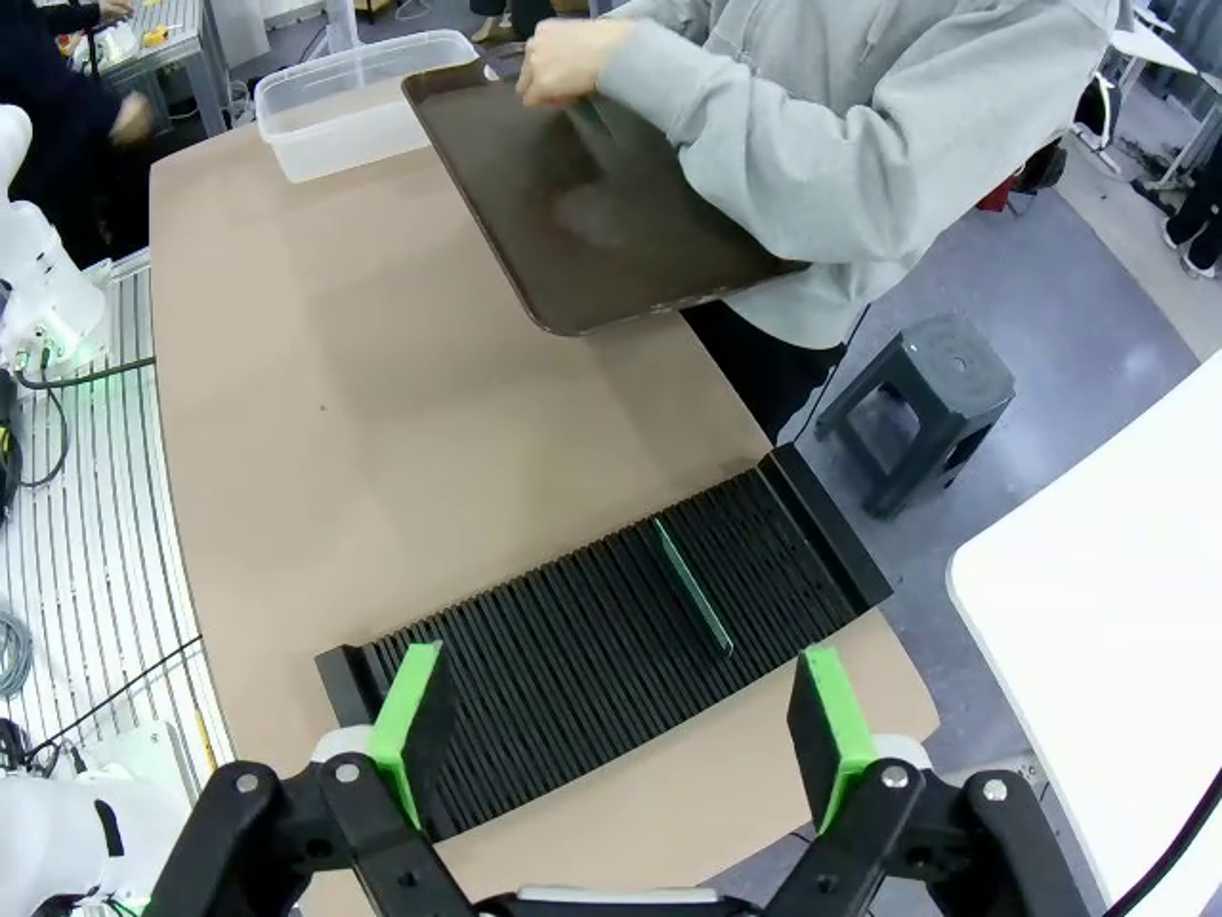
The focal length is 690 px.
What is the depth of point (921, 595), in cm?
159.4
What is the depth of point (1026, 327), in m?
2.084
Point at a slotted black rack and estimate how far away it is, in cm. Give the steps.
Position in the image: (583, 658)
Edges: (569, 555), (652, 738)
Size in pixels = √((652 − 569)² + (738 − 555)²) = 201 px
Actual size ≈ 17.7 cm
Distance from the camera = focal length × actual size ÷ size in pixels = 690 × 17.7 ÷ 201 = 60.8 cm
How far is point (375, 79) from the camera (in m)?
0.906
